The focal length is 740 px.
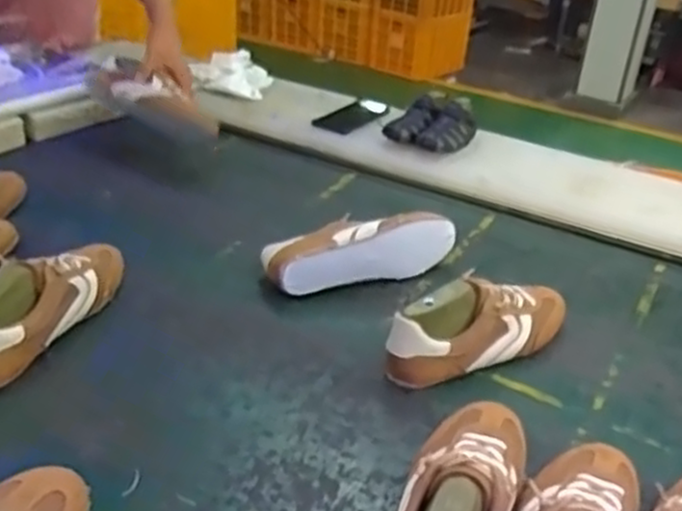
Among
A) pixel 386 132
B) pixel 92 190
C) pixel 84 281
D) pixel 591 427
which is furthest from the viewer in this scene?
pixel 386 132

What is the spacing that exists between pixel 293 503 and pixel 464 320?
11.03 inches

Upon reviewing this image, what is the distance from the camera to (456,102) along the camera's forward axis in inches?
52.78

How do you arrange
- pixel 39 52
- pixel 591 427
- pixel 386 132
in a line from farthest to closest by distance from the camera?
1. pixel 39 52
2. pixel 386 132
3. pixel 591 427

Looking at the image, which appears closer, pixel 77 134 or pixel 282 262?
pixel 282 262

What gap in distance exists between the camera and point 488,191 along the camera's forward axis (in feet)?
4.203

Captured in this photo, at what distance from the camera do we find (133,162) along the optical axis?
4.186ft

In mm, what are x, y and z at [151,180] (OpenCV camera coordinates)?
(-304, -120, 1230)

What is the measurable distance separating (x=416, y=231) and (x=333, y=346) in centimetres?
21.2

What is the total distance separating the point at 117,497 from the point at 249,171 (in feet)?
2.331

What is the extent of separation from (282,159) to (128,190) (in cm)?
26.4

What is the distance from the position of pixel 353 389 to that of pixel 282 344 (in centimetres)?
10.9

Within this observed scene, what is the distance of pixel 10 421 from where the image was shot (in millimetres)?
743

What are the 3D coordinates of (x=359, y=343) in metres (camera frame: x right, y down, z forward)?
(0.023, 0.106, 0.888)

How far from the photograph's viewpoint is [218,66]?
5.101 feet

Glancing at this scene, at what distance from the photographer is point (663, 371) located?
2.811 feet

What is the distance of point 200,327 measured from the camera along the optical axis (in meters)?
0.880

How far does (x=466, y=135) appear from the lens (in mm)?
1337

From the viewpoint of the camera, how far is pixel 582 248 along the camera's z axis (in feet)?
3.775

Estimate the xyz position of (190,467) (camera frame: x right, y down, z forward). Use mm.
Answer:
(-138, 195, 678)

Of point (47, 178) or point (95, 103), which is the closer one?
point (47, 178)

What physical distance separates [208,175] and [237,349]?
47.9 cm

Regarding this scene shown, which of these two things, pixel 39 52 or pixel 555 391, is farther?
pixel 39 52
